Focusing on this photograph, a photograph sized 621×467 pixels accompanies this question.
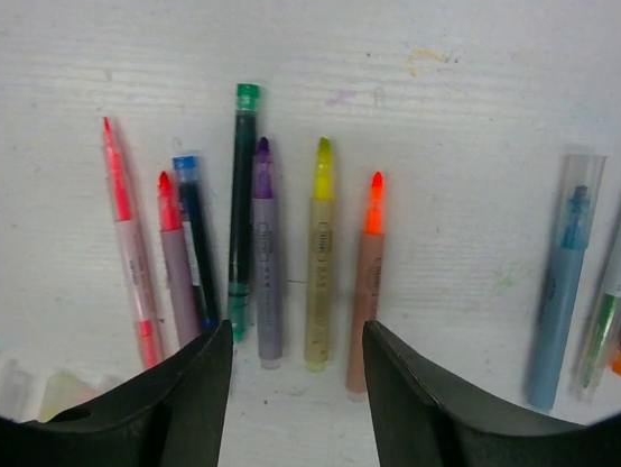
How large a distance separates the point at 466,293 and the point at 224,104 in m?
0.14

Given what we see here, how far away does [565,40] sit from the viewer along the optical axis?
17.6 cm

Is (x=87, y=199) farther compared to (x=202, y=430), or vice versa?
(x=87, y=199)

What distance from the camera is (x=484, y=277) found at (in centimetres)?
19.7

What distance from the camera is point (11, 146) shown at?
0.20 m

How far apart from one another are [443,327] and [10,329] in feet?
0.71

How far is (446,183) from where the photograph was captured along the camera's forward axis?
0.19 m

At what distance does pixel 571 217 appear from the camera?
0.606ft

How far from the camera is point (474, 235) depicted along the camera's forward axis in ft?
0.64

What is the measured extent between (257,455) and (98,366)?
0.308 feet

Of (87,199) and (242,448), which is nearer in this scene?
(87,199)

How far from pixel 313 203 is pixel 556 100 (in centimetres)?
10.7

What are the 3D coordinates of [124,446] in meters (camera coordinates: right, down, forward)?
(-0.026, 0.029, 0.059)

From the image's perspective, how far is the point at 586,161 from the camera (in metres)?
0.18

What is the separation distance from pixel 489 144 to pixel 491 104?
1.6cm

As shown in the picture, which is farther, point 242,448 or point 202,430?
point 242,448

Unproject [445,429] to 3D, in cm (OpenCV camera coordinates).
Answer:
(2.0, 3.0, 6.6)

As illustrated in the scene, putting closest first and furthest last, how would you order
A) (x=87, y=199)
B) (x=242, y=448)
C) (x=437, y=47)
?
(x=437, y=47) < (x=87, y=199) < (x=242, y=448)

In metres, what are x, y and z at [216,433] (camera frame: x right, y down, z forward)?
(-0.026, 0.055, 0.118)

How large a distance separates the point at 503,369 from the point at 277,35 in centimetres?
18.0

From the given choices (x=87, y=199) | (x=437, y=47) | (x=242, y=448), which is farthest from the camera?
(x=242, y=448)

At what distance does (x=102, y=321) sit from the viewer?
0.21 metres

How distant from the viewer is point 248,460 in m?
0.23
